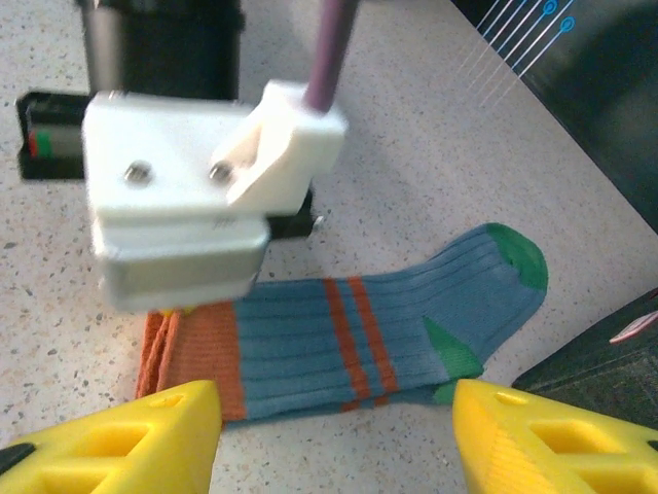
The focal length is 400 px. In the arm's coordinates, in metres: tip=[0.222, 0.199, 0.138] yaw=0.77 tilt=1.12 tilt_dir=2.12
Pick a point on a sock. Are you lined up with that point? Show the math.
Sock: pixel (411, 320)
Where the gripper would land if lowered straight down: (225, 467)
Offset right in the image ~ 0.109 m
Offset up in the image ~ 0.092 m
Image right, in the arm's axes = (cos(yaw), sin(yaw)) = (cos(0.77), sin(0.77)) = (0.718, 0.696)
Image up, in the arm's axes = (-sin(yaw), cos(yaw)) = (-0.696, 0.718)
Move = offset right * image right + offset up * image up = 0.109 * (0.718, 0.696) + 0.092 * (-0.696, 0.718) = (0.014, 0.142) m
New position = tip + move = (0.222, 0.199) + (0.014, 0.142) = (0.236, 0.341) m
Length of the move = sqrt(0.014**2 + 0.142**2) = 0.143 m
Lined up (within 0.02 m)? 0.143 >= 0.02, so no
